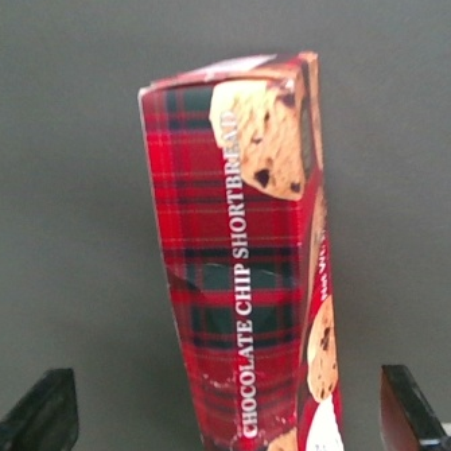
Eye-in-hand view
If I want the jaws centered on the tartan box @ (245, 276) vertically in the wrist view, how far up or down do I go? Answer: Up by 1.3 inches
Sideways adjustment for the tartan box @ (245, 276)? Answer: Right by 0.3 inches
